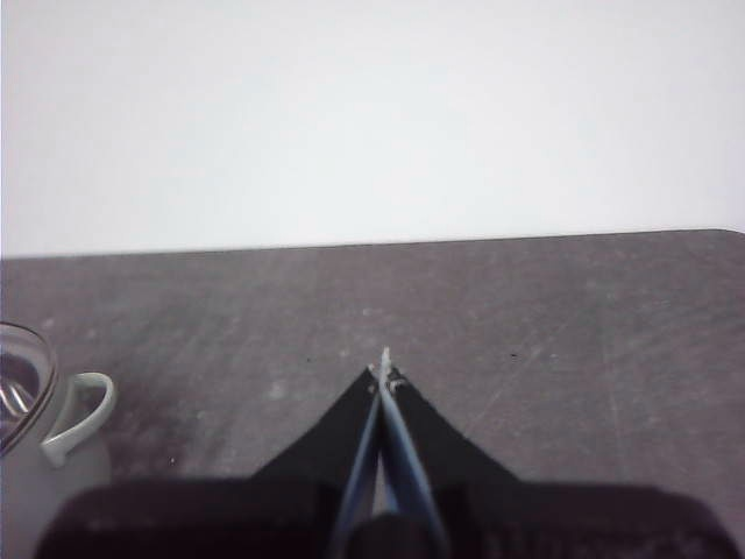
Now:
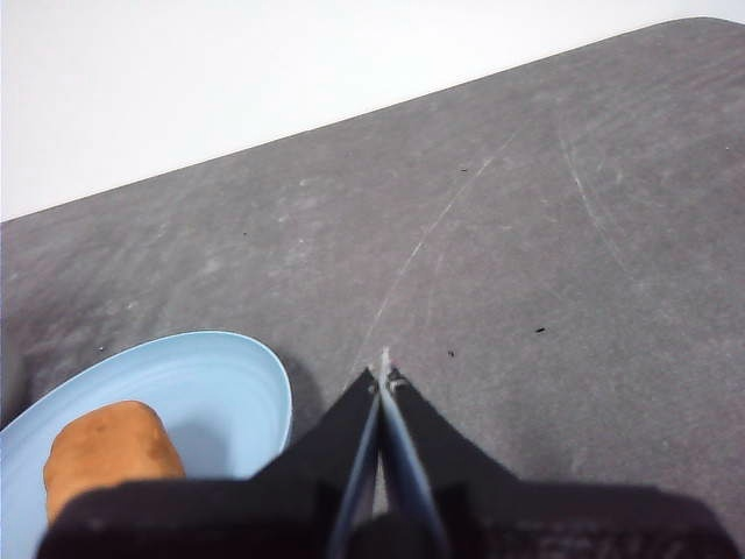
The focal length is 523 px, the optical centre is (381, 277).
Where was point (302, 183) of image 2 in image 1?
[365, 312]
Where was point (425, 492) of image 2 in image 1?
on the gripper
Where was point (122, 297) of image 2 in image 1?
[193, 401]
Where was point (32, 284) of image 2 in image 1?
[109, 351]
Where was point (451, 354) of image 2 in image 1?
out of view
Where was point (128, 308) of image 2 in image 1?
[198, 417]
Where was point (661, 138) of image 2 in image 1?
[694, 384]
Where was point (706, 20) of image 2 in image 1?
out of view
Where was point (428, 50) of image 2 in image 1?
[500, 202]
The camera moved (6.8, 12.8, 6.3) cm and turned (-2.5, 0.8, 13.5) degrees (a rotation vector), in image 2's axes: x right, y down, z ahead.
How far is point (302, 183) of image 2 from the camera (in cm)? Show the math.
Same point in image 1: (365, 312)
Lens distortion: small
Without the rotation = (365, 312) rotated by (2.5, -0.8, -13.5) degrees = (364, 293)
Disparity in y = 293 - 183 = 110 px
Pixels from centre = 293 - 277 = 16 px
Depth = (focal length · move down - pixels from centre · move ahead) / disparity = (523 · 12.8 - 16 · 6.3) / 110 = (6694.4 - 100.8) / 110 = 6593.6 / 110 = 59.9 cm
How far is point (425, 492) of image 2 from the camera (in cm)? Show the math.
Same point in image 1: it moves with the camera, so can't triangulate
Estimated depth ≈ 7.8 cm
